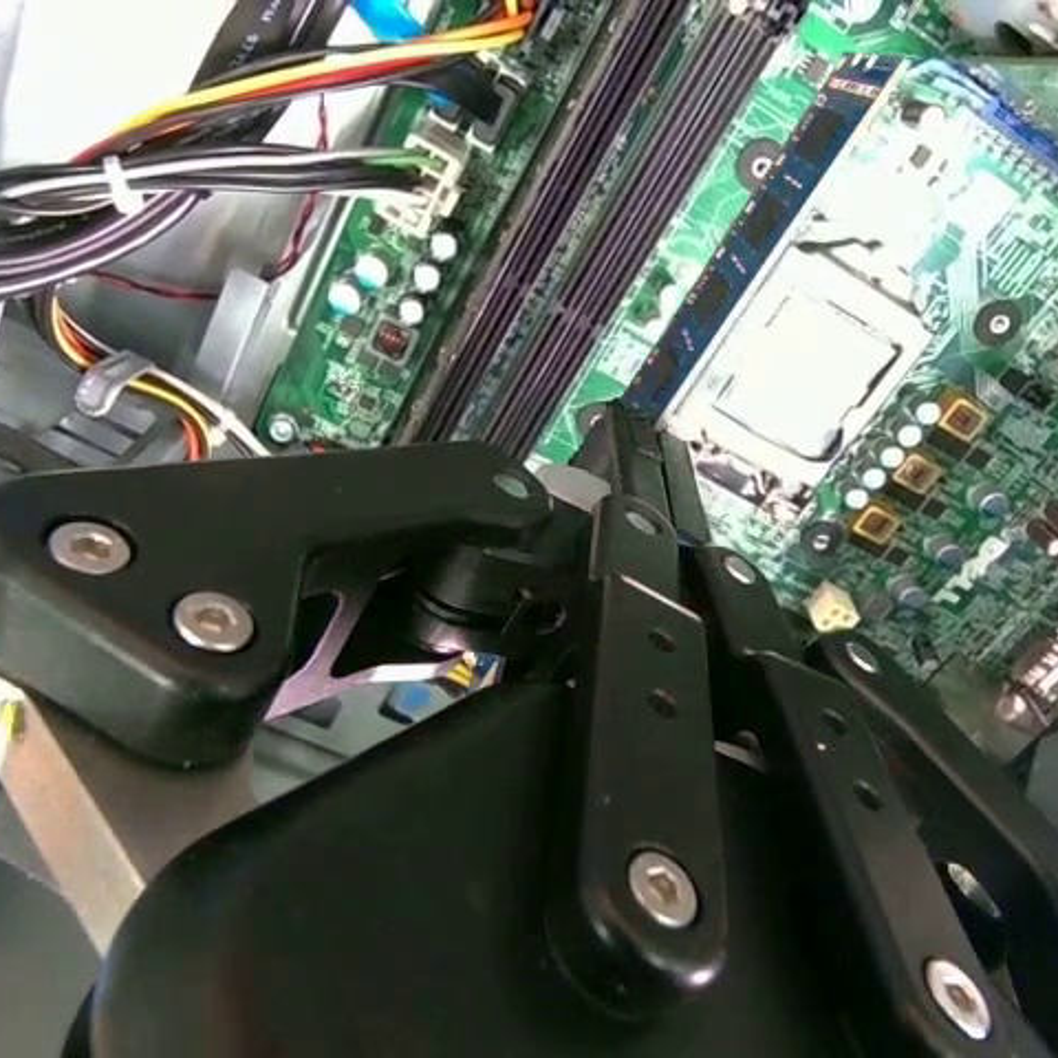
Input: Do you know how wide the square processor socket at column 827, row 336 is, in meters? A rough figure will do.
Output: 0.05 m
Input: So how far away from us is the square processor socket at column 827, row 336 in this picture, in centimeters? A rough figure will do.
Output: 22 cm
